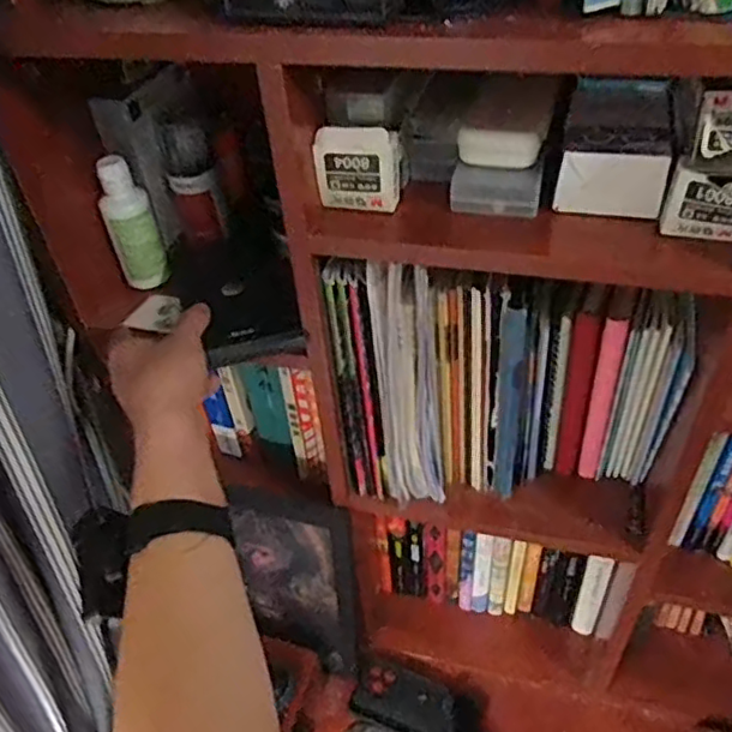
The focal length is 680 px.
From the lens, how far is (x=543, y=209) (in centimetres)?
48.0

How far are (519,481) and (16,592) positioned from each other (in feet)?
1.558

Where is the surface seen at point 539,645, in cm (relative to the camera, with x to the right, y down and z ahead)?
(23.1, 37.1, 90.6)

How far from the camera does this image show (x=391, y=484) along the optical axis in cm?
68.9

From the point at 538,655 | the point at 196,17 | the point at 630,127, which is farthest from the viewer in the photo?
the point at 538,655

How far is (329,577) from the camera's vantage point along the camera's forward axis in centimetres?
78.5

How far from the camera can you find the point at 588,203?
46.8 cm

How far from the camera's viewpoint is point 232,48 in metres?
0.412

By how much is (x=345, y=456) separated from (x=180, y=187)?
11.95 inches

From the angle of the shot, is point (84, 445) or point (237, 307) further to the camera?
point (237, 307)

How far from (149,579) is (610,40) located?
0.399 metres

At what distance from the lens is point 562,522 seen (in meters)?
0.684

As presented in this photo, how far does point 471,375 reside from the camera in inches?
23.81

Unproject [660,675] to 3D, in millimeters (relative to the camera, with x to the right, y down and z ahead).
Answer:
(370, 388, 855)

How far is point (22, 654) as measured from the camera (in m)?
0.605

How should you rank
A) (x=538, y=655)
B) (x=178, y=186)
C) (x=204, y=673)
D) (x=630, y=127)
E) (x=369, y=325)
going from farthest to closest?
(x=538, y=655), (x=178, y=186), (x=369, y=325), (x=630, y=127), (x=204, y=673)

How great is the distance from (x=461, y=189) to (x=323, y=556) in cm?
45.3

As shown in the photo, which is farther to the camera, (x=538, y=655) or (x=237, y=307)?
(x=538, y=655)

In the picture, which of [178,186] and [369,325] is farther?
[178,186]

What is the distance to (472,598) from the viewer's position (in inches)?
35.95

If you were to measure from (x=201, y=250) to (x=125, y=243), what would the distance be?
0.077 m

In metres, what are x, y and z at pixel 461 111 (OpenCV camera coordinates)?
(0.070, -0.187, 0.500)

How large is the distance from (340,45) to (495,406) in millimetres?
339
